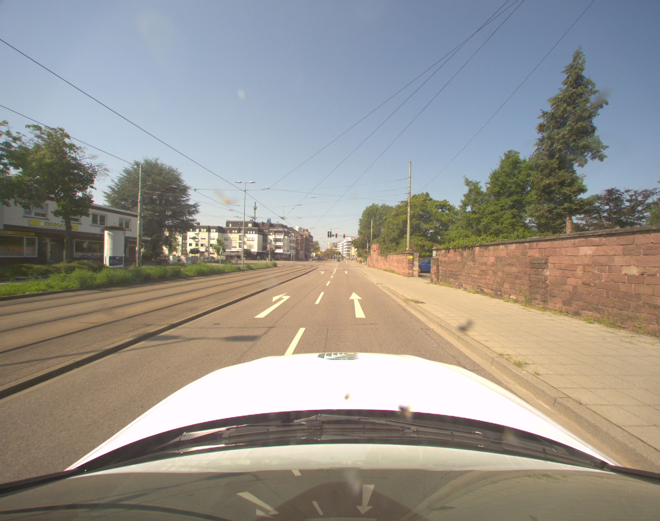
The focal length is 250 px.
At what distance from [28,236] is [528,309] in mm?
38714

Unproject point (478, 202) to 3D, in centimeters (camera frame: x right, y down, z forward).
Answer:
(1971, -761, 3388)

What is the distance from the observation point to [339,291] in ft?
39.1

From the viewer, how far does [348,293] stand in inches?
443

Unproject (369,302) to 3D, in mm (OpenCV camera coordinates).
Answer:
(1214, 1507, 8708)

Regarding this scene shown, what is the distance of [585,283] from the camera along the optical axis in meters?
5.54

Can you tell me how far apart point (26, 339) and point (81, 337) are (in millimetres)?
914

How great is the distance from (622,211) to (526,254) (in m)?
51.3

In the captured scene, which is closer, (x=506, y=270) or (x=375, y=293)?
(x=506, y=270)

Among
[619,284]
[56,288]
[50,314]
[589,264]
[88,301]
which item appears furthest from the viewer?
[56,288]

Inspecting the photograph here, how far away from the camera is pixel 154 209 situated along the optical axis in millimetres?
41661

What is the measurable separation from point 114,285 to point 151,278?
90.0 inches

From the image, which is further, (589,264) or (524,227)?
(524,227)

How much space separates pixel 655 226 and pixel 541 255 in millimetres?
2538

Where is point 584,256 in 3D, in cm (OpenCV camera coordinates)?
(567, -7, 560)

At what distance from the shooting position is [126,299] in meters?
8.88

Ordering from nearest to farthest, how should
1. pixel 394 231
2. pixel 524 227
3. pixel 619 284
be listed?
pixel 619 284 → pixel 524 227 → pixel 394 231

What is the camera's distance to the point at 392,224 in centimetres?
4269

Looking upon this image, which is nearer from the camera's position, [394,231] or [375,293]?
[375,293]

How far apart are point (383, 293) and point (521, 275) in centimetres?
494

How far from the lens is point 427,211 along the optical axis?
41.6m

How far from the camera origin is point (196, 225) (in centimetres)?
4975

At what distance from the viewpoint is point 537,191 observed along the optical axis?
13.1 meters
